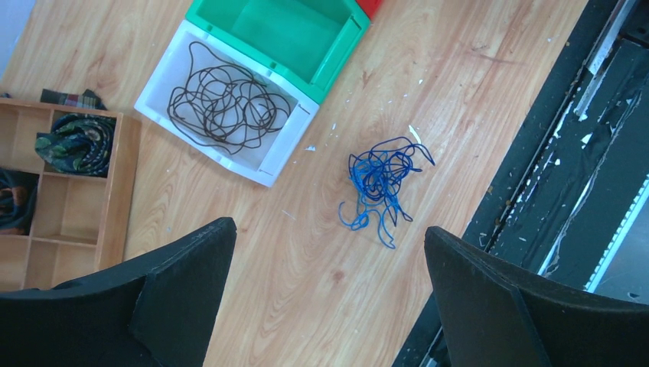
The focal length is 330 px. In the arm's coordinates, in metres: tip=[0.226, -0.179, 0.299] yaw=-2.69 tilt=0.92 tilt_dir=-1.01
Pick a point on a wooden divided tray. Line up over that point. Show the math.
Wooden divided tray: at (73, 244)
Going straight down, the gripper lands at: (361, 210)
Offset right in the picture ~ -0.359 m
Offset up in the picture ~ -0.049 m
Picture right, in the arm's axes = (cos(yaw), sin(yaw)) = (cos(-2.69), sin(-2.69)) = (-0.900, -0.436)
Picture up, in the arm's axes = (-sin(yaw), cos(yaw)) = (0.436, -0.900)
Move = offset right * picture right + offset up * picture up = -0.359 * (-0.900, -0.436) + (-0.049) * (0.436, -0.900) = (0.302, 0.201) m
New position = tip + move = (0.226, -0.179) + (0.302, 0.201) = (0.528, 0.022) m
Distance to move = sqrt(0.302**2 + 0.201**2) = 0.363 m
Lined up before moving (within 0.02 m)? 0.363 >= 0.02, so no
